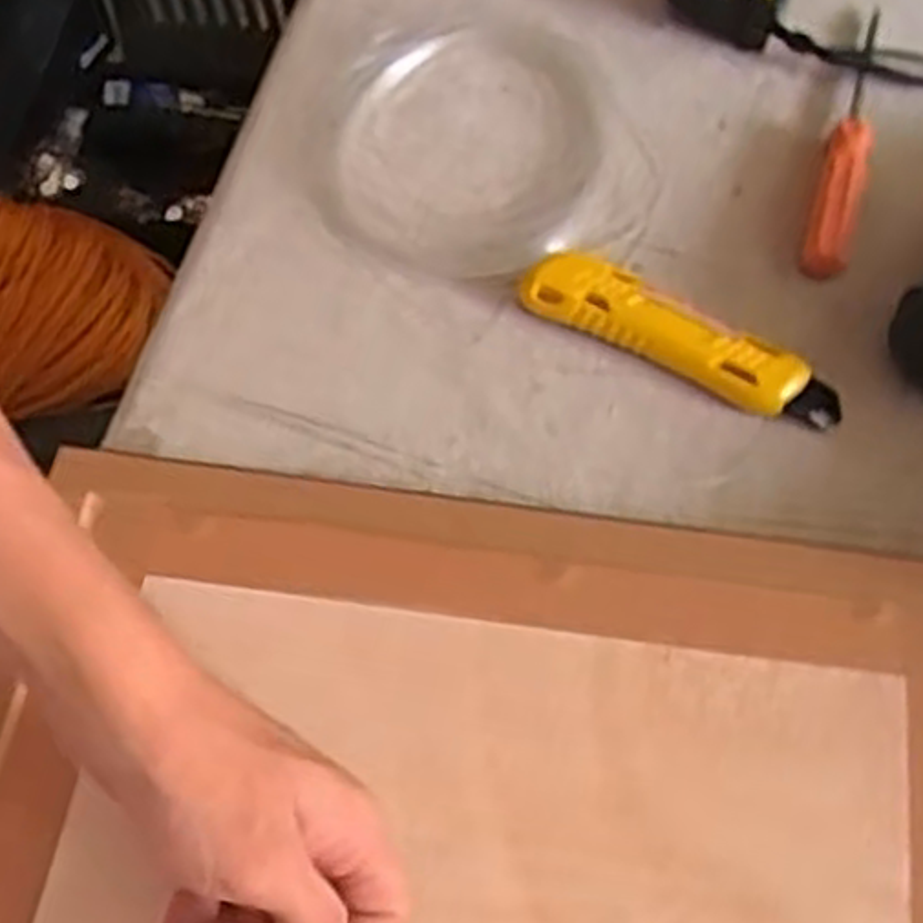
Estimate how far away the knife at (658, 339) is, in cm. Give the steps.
Edges: (529, 270), (842, 413)
Physical size across the view ≈ 15.0 cm
Apparent size = √((842 - 529)² + (413 - 270)²) = 344 px
Focal length ≈ 1260 px
Distance = focal length × physical size / apparent size = 1260 × 15.0 / 344 = 54.9 cm
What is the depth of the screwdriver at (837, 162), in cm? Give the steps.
Edges: (879, 12), (816, 281)
Physical size across the view ≈ 13.3 cm
Apparent size = √((879 - 816)² + (281 - 12)²) = 276 px
Distance = focal length × physical size / apparent size = 1260 × 13.3 / 276 = 60.7 cm
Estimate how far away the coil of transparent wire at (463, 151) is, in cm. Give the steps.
Edges: (314, 151), (647, 153)
Physical size across the view ≈ 16.0 cm
Apparent size = √((647 - 314)² + (153 - 151)²) = 333 px
Distance = focal length × physical size / apparent size = 1260 × 16.0 / 333 = 60.5 cm
